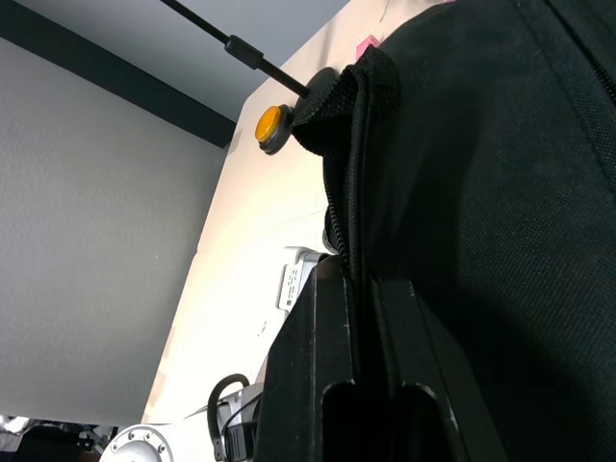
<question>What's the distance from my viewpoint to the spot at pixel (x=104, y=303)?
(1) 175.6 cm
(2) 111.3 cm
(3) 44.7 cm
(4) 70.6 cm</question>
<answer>(4)</answer>
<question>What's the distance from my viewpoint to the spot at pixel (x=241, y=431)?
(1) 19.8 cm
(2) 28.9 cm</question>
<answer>(1)</answer>
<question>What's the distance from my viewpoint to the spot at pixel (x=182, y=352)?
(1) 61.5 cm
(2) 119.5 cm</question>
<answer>(1)</answer>
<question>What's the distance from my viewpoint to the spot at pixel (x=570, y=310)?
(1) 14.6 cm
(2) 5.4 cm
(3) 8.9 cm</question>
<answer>(3)</answer>
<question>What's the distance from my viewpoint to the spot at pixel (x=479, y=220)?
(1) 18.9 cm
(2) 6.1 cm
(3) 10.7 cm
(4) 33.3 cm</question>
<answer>(3)</answer>
